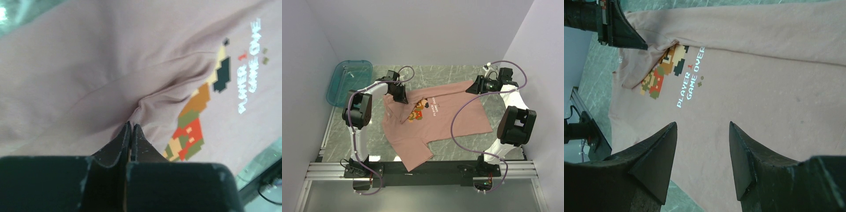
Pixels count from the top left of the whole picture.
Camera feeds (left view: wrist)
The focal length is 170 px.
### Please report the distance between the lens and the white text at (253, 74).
That's 8.9 inches.

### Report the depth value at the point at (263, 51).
Roughly 8.5 inches.

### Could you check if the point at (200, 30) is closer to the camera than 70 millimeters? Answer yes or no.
no

